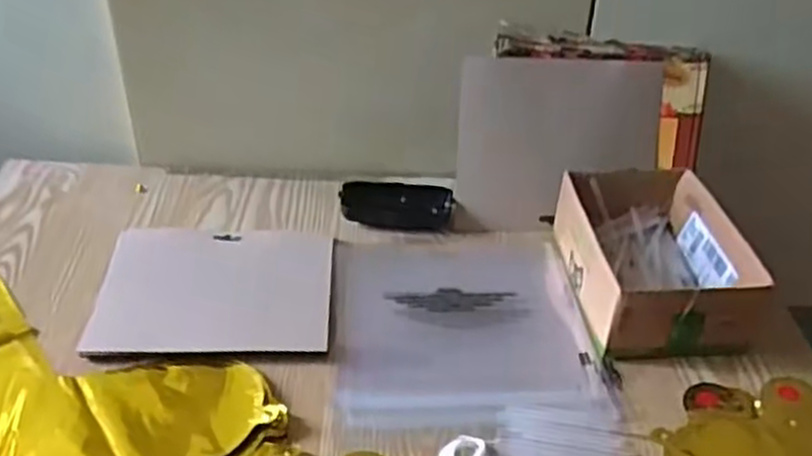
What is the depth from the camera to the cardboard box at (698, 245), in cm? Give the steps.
Edges: (565, 271), (770, 273)
Real size across the view ≈ 17.6 cm
Size in the image = √((770 - 565)² + (273 - 271)²) = 205 px
Focal length ≈ 790 px
Depth = focal length × real size / size in the image = 790 × 17.6 / 205 = 67.8 cm
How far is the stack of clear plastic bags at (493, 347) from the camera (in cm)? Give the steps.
Edges: (335, 395), (616, 395)
Real size across the view ≈ 23.5 cm
Size in the image = 616 - 335 = 281 px
Depth = focal length × real size / size in the image = 790 × 23.5 / 281 = 66.1 cm
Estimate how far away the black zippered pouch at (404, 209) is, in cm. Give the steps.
Edges: (339, 203), (454, 209)
Real size across the view ≈ 11.6 cm
Size in the image = √((454 - 339)² + (209 - 203)²) = 115 px
Depth = focal length × real size / size in the image = 790 × 11.6 / 115 = 79.7 cm
